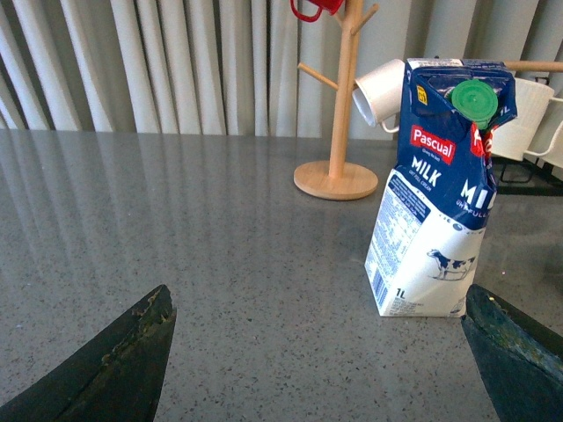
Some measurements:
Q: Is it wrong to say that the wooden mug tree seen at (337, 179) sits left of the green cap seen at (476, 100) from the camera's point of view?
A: No
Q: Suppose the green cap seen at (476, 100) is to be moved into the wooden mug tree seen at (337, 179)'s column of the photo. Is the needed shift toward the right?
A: No
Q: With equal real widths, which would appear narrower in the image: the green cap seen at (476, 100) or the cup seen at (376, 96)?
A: The cup
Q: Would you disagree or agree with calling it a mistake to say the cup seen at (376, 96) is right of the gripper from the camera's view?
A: Disagree
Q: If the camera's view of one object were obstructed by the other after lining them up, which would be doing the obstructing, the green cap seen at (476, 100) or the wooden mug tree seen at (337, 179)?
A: The green cap
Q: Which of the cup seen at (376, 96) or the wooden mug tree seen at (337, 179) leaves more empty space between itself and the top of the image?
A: The wooden mug tree
